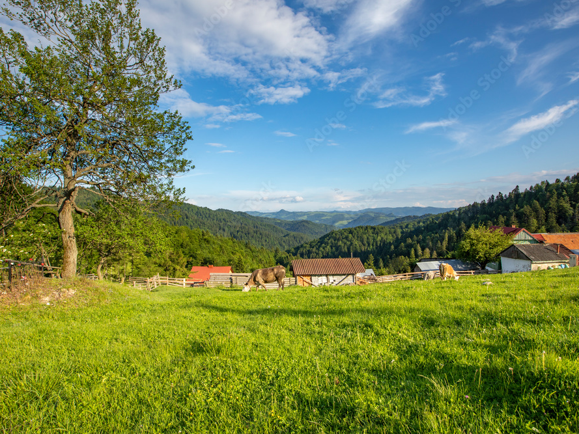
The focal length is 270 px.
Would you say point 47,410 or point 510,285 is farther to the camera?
point 510,285

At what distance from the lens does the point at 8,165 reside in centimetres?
1047

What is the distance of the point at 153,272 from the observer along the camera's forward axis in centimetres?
6136

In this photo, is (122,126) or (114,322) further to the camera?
(122,126)

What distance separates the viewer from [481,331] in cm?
462

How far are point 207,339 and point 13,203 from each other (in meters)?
12.8

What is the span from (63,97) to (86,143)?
1.98m

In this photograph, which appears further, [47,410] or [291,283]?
[291,283]

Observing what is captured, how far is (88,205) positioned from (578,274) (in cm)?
2615

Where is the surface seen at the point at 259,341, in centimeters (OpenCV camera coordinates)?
(-58, 248, 530)

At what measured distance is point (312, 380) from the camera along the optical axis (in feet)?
12.2

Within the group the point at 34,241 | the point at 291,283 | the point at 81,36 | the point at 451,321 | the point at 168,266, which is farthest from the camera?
the point at 168,266

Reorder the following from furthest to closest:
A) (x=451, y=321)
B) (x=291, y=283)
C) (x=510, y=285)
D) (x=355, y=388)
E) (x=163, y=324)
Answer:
(x=291, y=283) > (x=510, y=285) > (x=163, y=324) > (x=451, y=321) > (x=355, y=388)

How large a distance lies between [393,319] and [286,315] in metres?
2.85

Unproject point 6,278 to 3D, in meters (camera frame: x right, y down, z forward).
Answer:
(-10.95, 2.41, 10.73)

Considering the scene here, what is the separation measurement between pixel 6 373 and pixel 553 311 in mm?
9825

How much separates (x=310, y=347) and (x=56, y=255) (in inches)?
952

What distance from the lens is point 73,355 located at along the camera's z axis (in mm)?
5296

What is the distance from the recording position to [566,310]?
201 inches

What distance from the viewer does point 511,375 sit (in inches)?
123

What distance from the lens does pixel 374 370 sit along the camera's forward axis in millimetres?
3835

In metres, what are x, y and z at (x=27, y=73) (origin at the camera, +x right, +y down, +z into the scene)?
(-10.57, -5.79, 11.19)

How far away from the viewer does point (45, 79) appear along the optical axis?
11416mm
